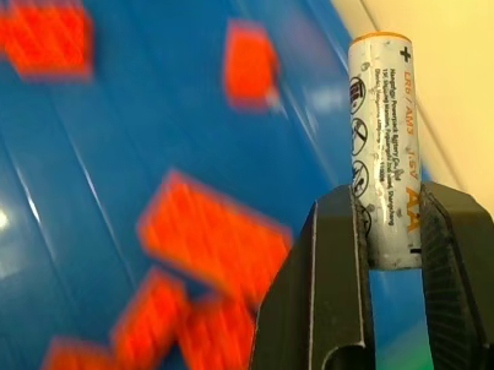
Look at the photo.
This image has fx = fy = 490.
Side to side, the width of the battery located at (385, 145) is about 1.3 centimeters.
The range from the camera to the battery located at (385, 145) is 9.7 centimeters.
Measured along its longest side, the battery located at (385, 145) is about 4.9 centimeters.
